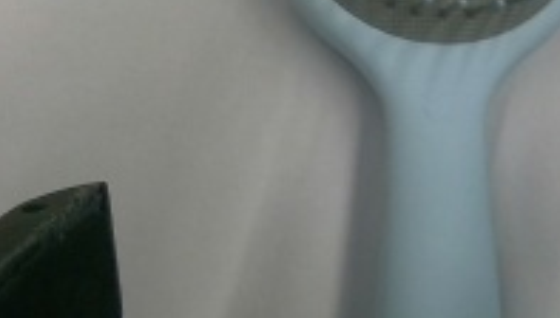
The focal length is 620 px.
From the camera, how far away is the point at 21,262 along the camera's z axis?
0.070 metres

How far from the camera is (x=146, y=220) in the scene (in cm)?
13.7

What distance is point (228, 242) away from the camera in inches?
5.30

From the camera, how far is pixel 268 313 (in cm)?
13.1

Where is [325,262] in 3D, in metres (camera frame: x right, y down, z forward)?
(0.010, 0.022, 0.132)

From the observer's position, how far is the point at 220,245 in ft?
0.442

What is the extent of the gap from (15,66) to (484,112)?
10.4cm

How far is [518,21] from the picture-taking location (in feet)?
0.404

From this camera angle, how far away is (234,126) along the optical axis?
0.140 meters

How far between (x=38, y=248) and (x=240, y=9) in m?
0.087

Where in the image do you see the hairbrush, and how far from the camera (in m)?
[436, 197], 0.116 m

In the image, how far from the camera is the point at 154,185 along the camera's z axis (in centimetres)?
13.9

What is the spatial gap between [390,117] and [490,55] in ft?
0.081

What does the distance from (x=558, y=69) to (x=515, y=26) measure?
2.2 centimetres

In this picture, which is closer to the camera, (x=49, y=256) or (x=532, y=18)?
(x=49, y=256)

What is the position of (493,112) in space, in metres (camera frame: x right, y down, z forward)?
(0.049, -0.011, 0.136)

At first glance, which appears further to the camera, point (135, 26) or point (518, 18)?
point (135, 26)

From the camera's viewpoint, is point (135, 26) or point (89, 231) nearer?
point (89, 231)
